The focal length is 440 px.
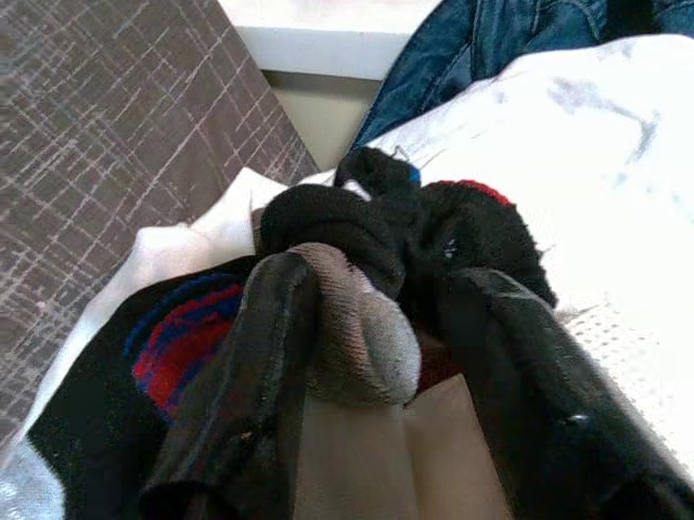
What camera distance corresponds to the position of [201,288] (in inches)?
4.54

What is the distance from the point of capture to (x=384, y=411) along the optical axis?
4.05 inches

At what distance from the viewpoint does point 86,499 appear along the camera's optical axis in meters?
0.11

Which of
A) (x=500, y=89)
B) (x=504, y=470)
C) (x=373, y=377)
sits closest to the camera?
(x=504, y=470)

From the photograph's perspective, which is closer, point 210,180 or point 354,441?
point 354,441

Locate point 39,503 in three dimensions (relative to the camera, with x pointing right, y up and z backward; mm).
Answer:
(-78, -63, -110)

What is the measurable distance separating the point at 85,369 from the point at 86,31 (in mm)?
220

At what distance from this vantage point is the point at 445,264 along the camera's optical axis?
121 millimetres

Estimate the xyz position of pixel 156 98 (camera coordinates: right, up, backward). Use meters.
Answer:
(-0.120, 0.098, -0.273)

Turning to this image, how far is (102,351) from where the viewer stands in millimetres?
113

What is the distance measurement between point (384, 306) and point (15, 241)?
219mm

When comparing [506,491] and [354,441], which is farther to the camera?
[354,441]

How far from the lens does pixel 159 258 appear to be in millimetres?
157

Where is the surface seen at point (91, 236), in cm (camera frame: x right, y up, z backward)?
(-14.7, 1.0, -25.0)

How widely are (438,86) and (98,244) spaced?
224 millimetres

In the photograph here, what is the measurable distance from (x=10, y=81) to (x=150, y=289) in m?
0.18

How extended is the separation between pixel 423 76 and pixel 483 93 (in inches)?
3.25

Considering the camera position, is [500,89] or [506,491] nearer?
[506,491]

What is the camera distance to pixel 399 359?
99 millimetres

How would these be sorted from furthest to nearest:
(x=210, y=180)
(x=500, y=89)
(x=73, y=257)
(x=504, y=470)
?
(x=210, y=180) > (x=73, y=257) > (x=500, y=89) > (x=504, y=470)

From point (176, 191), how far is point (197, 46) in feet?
0.33

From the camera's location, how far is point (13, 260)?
0.733 ft

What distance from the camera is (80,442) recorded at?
0.11m
